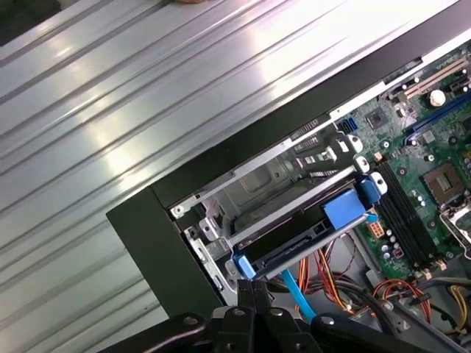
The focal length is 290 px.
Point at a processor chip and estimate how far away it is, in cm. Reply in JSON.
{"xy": [444, 183], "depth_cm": 35.5}
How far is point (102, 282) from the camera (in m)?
0.36
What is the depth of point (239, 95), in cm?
36.7
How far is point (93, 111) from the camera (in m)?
0.36
